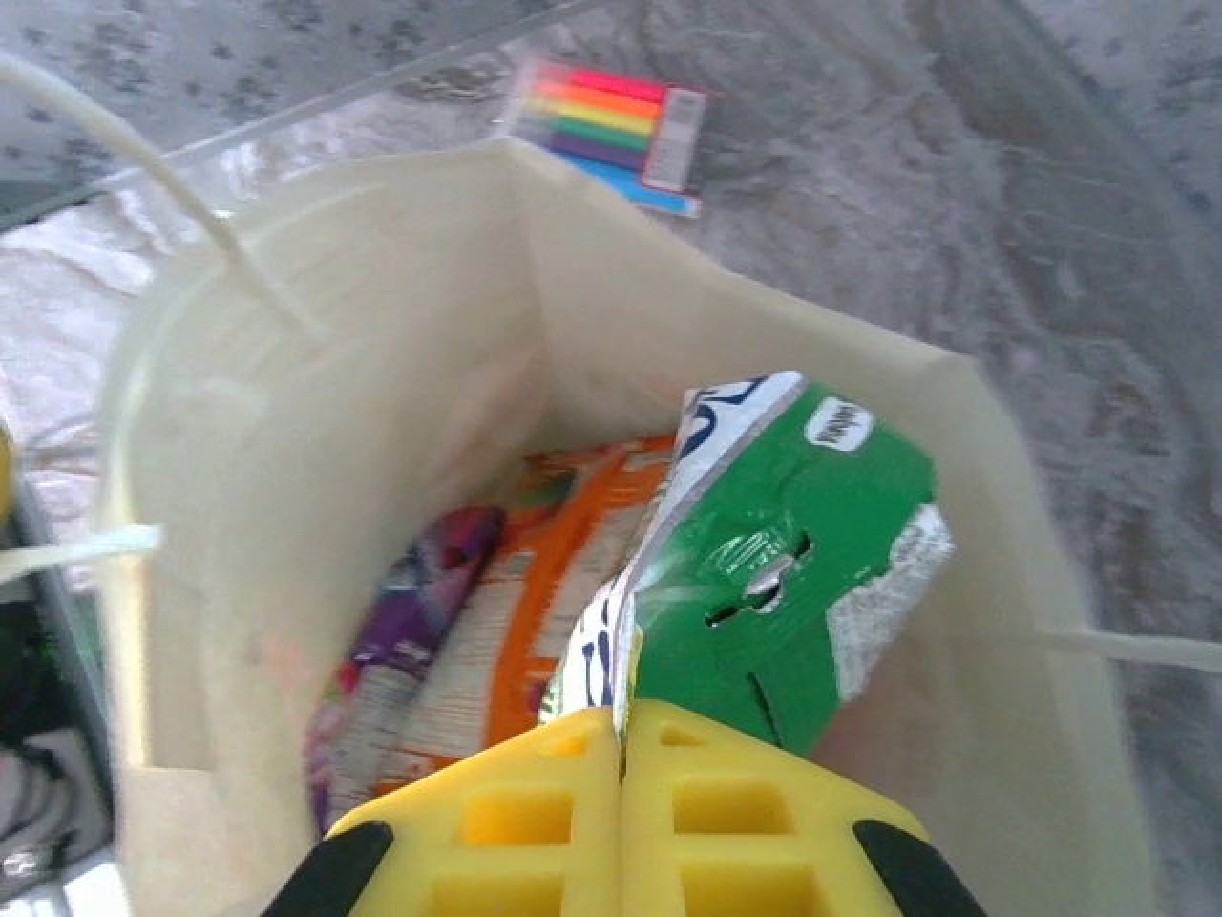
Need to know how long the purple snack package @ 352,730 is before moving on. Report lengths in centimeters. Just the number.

12.0

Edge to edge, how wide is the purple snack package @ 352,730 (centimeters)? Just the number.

2.8

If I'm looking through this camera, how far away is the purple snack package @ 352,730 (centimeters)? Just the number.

25.7

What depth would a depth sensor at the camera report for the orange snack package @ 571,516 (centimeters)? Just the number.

27.3

